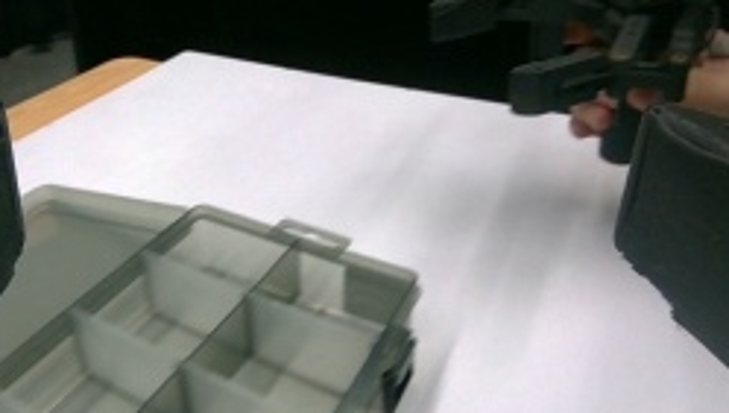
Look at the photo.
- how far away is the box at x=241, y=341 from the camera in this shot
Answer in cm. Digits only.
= 30
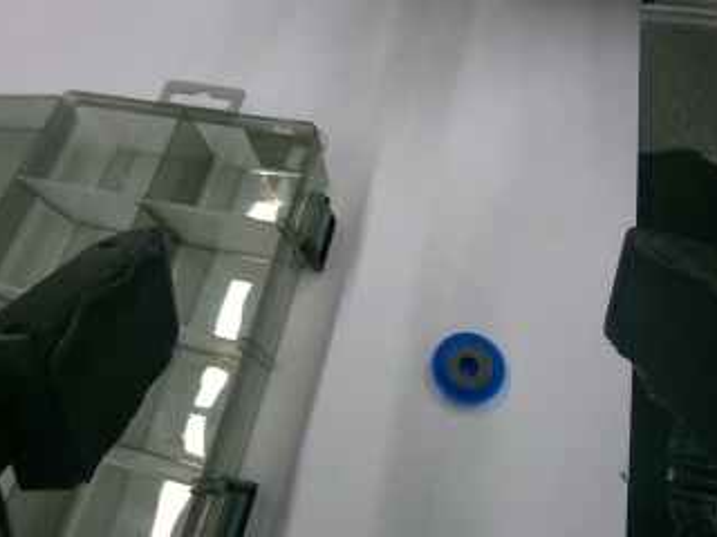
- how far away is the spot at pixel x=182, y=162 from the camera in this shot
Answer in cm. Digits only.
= 22
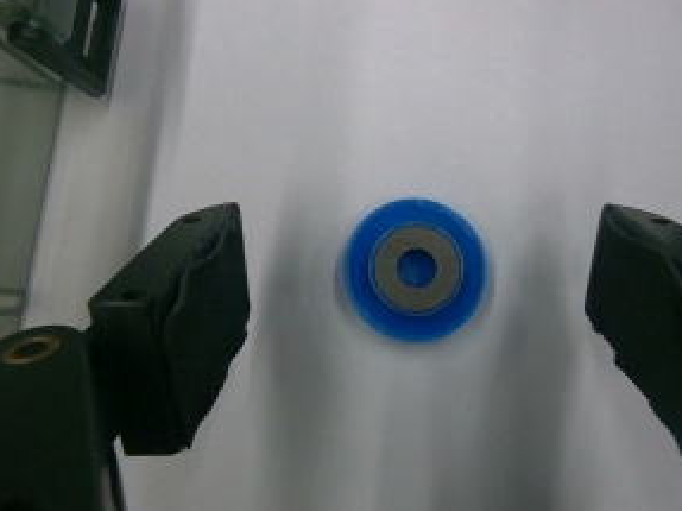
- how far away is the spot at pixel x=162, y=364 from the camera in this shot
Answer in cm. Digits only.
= 7
